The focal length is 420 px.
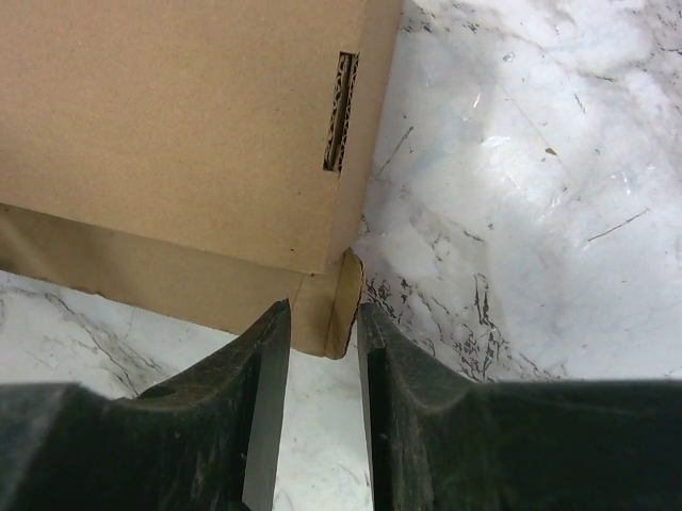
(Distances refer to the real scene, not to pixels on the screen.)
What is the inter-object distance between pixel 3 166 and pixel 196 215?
0.234 ft

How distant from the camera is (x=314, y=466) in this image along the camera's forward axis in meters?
0.205

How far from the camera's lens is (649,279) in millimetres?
150

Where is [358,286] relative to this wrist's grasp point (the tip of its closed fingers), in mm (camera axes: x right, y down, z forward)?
(13, -7, 6)

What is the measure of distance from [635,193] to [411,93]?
8.6 centimetres

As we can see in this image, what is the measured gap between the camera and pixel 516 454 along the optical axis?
31 millimetres

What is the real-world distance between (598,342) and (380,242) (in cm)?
9.2

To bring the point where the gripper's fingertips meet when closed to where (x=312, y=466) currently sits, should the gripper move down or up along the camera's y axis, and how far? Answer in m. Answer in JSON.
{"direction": "down", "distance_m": 0.085}

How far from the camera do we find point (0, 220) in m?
0.196

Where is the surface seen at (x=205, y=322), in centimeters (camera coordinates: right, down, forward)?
(-6.0, 2.8, 18.4)

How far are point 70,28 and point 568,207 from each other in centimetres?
17.0

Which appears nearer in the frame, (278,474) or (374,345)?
(374,345)

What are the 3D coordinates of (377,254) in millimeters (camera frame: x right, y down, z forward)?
(14, -1, 171)

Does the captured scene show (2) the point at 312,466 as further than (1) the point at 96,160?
Yes

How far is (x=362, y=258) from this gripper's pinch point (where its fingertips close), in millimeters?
33

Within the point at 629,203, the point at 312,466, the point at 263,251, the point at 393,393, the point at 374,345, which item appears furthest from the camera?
the point at 312,466

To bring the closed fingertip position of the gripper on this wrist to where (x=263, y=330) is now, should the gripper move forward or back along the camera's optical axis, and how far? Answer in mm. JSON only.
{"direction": "back", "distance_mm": 38}

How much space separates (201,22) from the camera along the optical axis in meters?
0.111

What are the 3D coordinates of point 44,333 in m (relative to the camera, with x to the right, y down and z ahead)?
(-0.160, 0.041, 0.222)

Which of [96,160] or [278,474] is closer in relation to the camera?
[96,160]

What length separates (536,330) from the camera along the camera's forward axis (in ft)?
0.538

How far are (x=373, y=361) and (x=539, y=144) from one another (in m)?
0.103

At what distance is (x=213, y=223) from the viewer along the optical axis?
0.126m

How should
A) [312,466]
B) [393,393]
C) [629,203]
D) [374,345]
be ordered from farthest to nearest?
[312,466], [629,203], [374,345], [393,393]

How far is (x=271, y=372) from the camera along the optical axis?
0.336 ft

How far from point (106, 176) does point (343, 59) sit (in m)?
0.082

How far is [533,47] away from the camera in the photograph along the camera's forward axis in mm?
140
